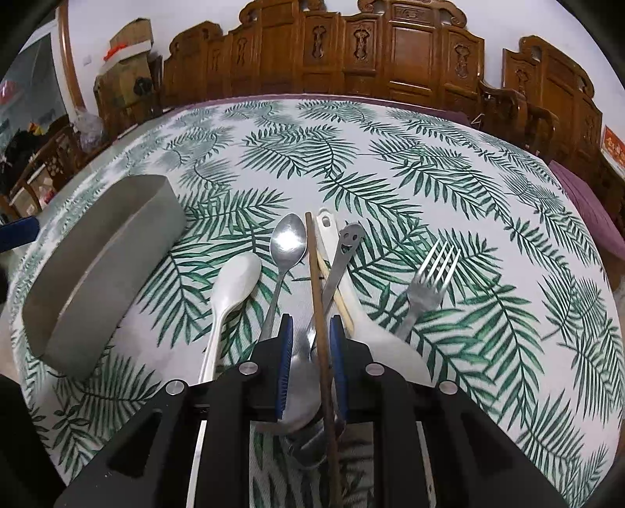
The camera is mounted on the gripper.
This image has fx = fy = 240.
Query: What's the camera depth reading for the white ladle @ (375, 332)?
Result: About 5.4in.
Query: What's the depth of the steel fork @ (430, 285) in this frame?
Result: About 6.4in.
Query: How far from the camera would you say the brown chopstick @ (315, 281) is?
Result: About 6.5in.
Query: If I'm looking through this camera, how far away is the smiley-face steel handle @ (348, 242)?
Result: About 7.2in.
